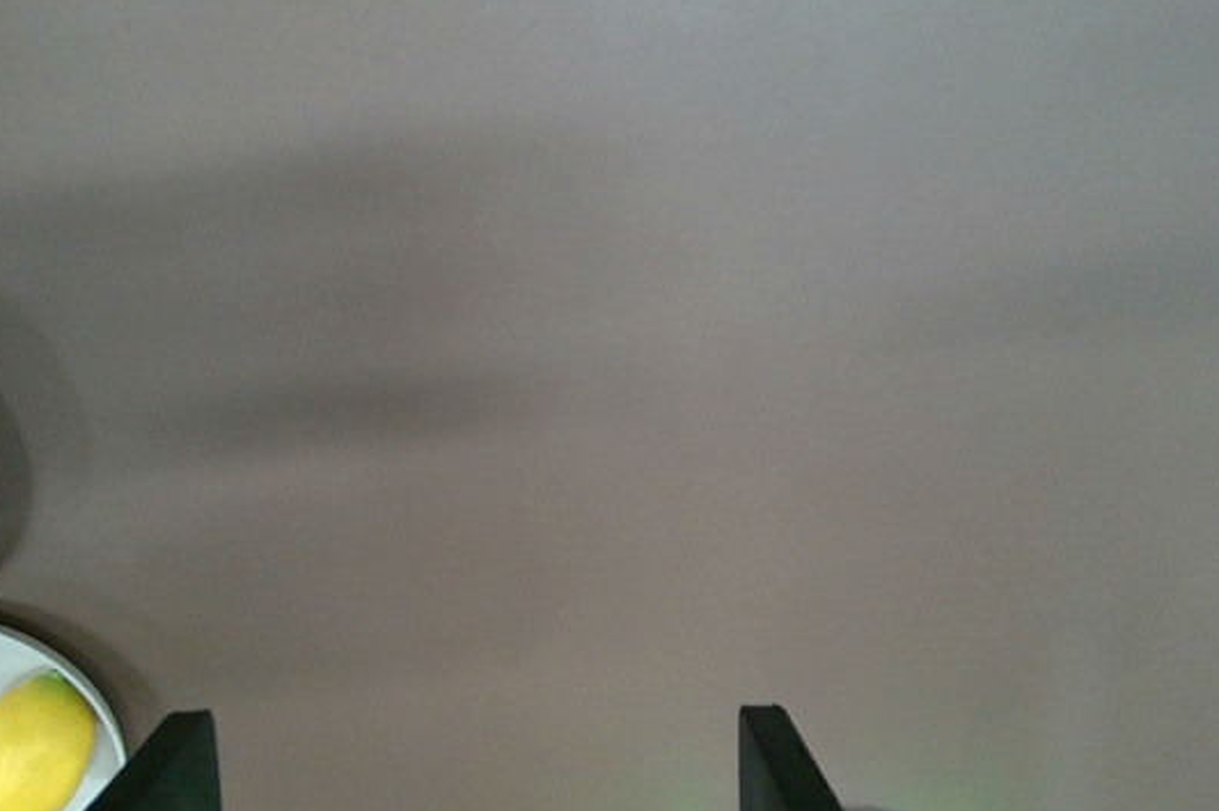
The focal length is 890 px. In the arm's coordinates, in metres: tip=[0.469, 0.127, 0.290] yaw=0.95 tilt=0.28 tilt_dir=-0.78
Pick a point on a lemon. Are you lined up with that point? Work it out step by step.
Lemon: at (26, 754)
Where the gripper would land: (538, 292)
Offset right in the picture ≈ -0.277 m
Offset up in the picture ≈ -0.242 m
Picture right, in the arm's axes = (cos(yaw), sin(yaw)) = (cos(0.95), sin(0.95)) = (0.582, 0.813)
Picture up, in the arm's axes = (-sin(yaw), cos(yaw)) = (-0.813, 0.582)
Move = offset right × picture right + offset up × picture up = -0.277 × (0.582, 0.813) + (-0.242) × (-0.813, 0.582) = (0.036, -0.366) m
Target = tip + move = (0.469, 0.127) + (0.036, -0.366) = (0.505, -0.239) m
Distance to move = √(0.036² + (-0.366)²) = 0.368 m
Lined up (within 0.02 m)? 0.368 ≥ 0.02, so no
